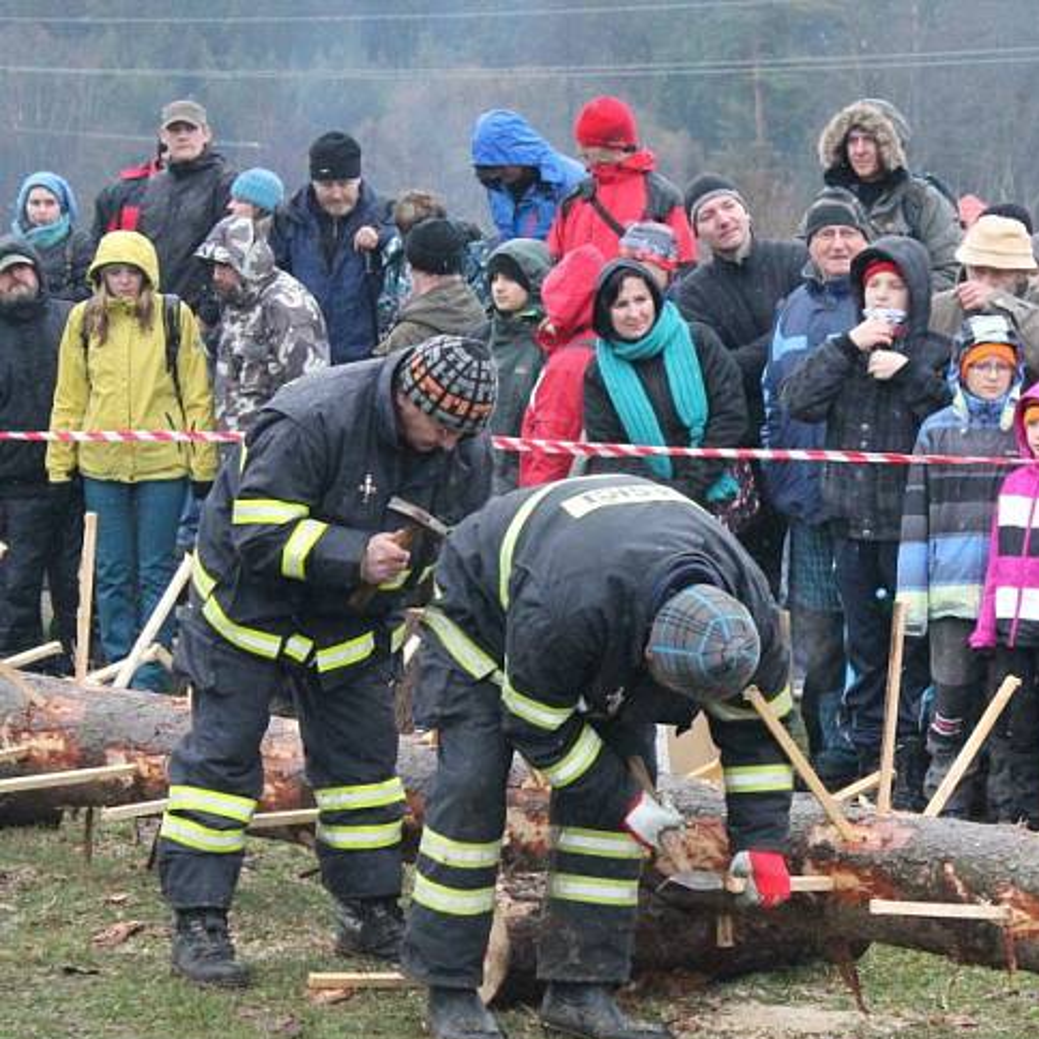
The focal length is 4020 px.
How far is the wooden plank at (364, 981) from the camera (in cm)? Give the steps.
Opposite edges: (306, 981), (409, 981)
True span ≈ 28.7 cm
Span in pixels = 409 - 306 = 103 px
Depth = focal length × true span / span in pixels = 4020 × 28.7 / 103 = 1120.1 cm
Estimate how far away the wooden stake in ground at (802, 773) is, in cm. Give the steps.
Opposite edges: (748, 686), (856, 843)
True span ≈ 48.0 cm
Span in pixels = √((856 - 748)² + (843 - 686)²) = 191 px
Depth = focal length × true span / span in pixels = 4020 × 48.0 / 191 = 1010.3 cm
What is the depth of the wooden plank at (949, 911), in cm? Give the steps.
Opposite edges: (867, 906), (1012, 914)
True span ≈ 37.1 cm
Span in pixels = √((1012 - 867)² + (914 - 906)²) = 145 px
Depth = focal length × true span / span in pixels = 4020 × 37.1 / 145 = 1028.6 cm
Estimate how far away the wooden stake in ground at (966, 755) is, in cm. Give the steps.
Opposite edges: (1016, 677), (928, 817)
True span ≈ 44.9 cm
Span in pixels = √((1016 - 928)² + (817 - 677)²) = 165 px
Depth = focal length × true span / span in pixels = 4020 × 44.9 / 165 = 1093.9 cm
